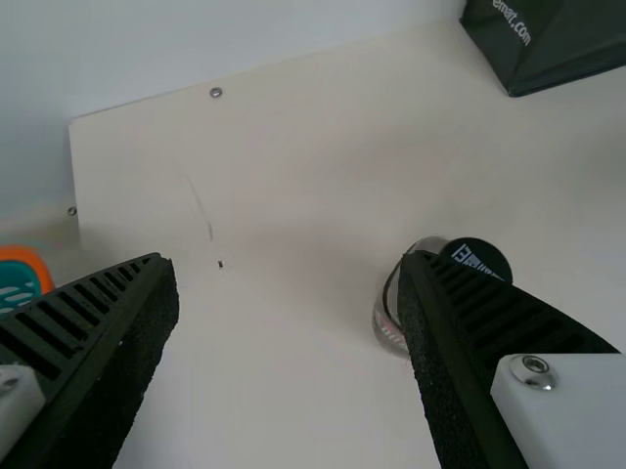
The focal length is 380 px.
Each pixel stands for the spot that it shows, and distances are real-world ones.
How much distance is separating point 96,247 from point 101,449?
1.132ft

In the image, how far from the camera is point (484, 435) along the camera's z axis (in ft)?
0.203

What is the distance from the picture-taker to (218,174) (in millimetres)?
400

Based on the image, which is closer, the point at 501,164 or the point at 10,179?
the point at 501,164

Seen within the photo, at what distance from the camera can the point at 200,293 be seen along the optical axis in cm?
35.4

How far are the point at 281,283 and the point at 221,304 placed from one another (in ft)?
0.189

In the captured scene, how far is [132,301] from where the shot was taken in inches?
3.73

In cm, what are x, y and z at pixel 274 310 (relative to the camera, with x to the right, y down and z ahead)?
(-3.5, 7.4, 34.7)

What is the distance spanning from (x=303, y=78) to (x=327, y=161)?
0.115m

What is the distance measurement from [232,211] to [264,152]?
0.243ft

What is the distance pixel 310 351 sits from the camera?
334 mm

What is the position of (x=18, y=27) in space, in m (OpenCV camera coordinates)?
(-0.257, -0.175, 0.331)

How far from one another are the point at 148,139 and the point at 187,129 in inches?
1.72

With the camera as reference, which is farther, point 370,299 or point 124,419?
point 370,299

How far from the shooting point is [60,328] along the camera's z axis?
8.2 centimetres

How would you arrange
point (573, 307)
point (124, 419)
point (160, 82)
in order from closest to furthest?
point (124, 419) < point (573, 307) < point (160, 82)

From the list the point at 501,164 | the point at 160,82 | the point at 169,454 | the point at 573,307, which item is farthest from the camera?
the point at 160,82

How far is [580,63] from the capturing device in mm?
416

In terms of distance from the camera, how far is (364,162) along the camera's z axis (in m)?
0.401

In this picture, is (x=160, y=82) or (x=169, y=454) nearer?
(x=169, y=454)

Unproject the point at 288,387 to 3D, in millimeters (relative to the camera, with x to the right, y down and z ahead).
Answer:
(-21, 135, 323)

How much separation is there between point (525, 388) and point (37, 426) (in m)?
0.081

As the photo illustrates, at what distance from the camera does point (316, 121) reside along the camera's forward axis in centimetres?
42.2
